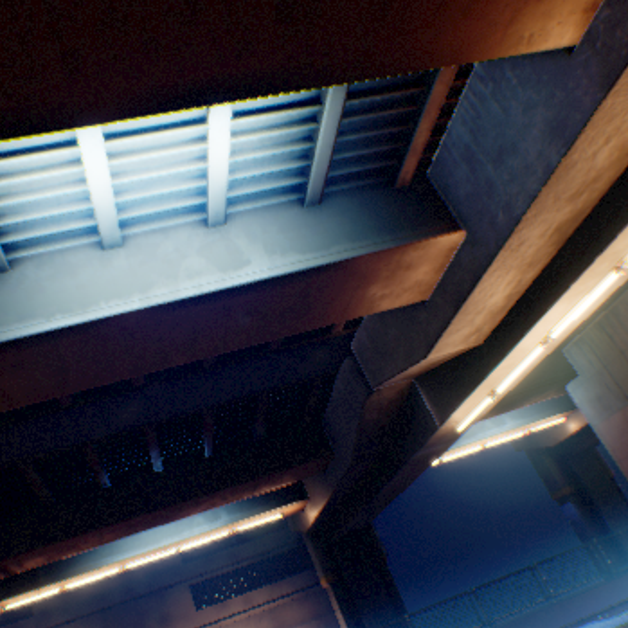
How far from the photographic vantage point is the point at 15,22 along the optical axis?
15.7ft

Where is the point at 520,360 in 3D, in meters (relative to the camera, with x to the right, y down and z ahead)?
(4.48, 1.11, 13.28)

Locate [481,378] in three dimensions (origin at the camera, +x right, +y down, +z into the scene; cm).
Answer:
(373, 155, 1357)

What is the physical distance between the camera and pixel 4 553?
15.9 metres

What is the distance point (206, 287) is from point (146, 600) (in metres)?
32.8

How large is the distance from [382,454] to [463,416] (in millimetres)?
3955

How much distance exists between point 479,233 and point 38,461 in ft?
42.4

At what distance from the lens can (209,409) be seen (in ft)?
53.7

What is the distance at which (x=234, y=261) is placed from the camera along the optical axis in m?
9.40

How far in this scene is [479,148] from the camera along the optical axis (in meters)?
9.78

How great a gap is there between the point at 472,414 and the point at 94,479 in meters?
11.8

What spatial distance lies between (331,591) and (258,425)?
13.0 m

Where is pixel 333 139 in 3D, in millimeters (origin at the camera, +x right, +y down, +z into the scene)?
(242, -2638, 9258)

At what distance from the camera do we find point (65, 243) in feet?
29.5

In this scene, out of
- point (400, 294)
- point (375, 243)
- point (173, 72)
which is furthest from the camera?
point (400, 294)

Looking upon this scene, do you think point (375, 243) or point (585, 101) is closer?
point (585, 101)

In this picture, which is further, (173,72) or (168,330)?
(168,330)

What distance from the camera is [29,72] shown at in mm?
5146

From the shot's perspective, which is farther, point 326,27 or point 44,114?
point 326,27

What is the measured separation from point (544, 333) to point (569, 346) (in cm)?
1211

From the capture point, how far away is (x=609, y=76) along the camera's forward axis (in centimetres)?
749

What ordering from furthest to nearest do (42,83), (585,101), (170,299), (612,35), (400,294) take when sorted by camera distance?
(400,294), (170,299), (585,101), (612,35), (42,83)

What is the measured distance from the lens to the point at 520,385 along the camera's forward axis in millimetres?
22548
